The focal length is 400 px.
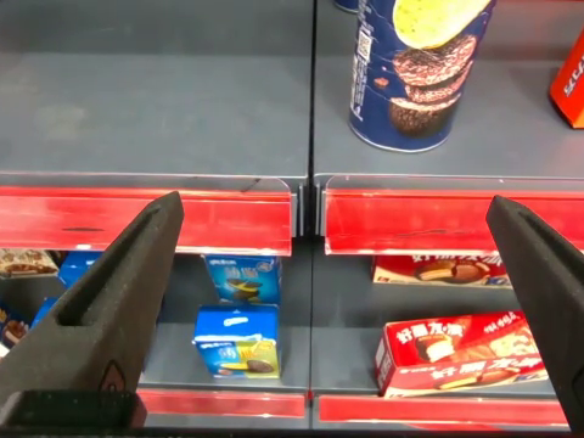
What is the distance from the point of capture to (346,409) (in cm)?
53.0

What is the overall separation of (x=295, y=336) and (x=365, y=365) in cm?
10.6

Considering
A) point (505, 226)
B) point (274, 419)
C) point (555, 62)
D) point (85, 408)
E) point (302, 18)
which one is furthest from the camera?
point (274, 419)

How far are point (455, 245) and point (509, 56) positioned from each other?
175 mm

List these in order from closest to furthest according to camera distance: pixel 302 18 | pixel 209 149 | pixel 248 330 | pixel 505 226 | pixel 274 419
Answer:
pixel 505 226, pixel 209 149, pixel 302 18, pixel 248 330, pixel 274 419

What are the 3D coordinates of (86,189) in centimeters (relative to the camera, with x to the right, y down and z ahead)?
(-12.0, -1.8, 23.9)

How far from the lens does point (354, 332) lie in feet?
1.875

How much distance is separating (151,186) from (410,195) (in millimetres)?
152

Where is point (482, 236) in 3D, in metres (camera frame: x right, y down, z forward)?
(0.113, 0.011, 0.230)

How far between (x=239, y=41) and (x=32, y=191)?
192 mm

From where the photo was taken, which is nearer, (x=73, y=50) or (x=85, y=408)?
(x=85, y=408)

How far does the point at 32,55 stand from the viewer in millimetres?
329

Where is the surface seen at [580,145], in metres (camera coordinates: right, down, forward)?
(0.182, -0.046, 0.240)

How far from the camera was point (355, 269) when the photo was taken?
63.3 cm

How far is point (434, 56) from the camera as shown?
19.4 centimetres

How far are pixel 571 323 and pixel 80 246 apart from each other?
256 mm

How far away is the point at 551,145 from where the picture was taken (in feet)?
0.792

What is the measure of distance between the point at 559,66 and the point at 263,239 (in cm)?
26.1

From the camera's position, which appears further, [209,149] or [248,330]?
[248,330]

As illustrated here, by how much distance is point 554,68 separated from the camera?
0.956 feet

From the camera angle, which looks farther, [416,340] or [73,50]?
[416,340]

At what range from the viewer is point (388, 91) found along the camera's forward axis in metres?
0.214

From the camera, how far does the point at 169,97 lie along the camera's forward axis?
0.286 metres
